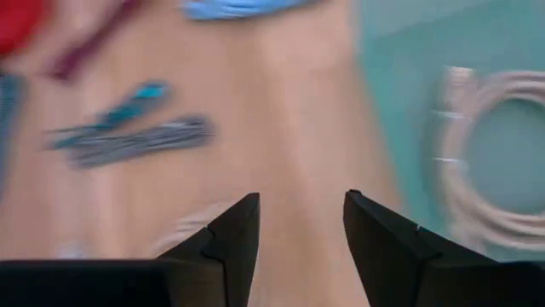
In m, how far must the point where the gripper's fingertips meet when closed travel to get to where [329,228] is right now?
0.164

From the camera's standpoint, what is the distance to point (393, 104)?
0.268m

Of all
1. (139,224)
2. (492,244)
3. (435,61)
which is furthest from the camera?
(139,224)

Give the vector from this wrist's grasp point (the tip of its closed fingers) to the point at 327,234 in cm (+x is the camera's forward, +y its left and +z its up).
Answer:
(15.0, -4.0, -5.6)

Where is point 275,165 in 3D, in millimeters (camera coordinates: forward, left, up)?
(280, -1, -11)

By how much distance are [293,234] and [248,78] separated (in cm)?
17.2

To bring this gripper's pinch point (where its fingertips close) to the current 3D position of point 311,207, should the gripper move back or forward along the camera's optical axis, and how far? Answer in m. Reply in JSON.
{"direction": "forward", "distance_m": 0.157}

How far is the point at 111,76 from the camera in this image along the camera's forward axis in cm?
34.1

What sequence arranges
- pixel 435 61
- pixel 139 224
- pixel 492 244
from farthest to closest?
pixel 139 224
pixel 435 61
pixel 492 244

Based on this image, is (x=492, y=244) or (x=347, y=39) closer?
(x=492, y=244)

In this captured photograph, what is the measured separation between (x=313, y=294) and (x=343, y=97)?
0.629 ft

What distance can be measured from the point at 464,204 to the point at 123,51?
406mm

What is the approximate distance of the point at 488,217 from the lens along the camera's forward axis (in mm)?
221

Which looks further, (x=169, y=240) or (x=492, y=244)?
(x=169, y=240)

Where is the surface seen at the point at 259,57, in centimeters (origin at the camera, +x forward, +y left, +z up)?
(30.5, 1.7, 10.9)

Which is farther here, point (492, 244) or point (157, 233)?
point (157, 233)

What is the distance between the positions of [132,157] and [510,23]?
0.411 m

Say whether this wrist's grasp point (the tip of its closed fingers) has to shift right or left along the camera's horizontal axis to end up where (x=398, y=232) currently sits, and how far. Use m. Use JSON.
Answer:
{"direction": "right", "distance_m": 0.021}

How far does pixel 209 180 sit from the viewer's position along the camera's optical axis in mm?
292

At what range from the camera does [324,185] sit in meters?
0.268

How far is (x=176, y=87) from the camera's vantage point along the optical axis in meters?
0.319

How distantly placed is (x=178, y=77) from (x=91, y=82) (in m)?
0.122

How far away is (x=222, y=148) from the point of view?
0.967 ft

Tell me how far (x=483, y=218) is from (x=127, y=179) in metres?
0.351

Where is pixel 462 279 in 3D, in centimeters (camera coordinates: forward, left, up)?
(4.7, -3.3, -2.1)

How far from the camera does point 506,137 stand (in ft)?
0.790

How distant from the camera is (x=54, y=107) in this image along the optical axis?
0.351m
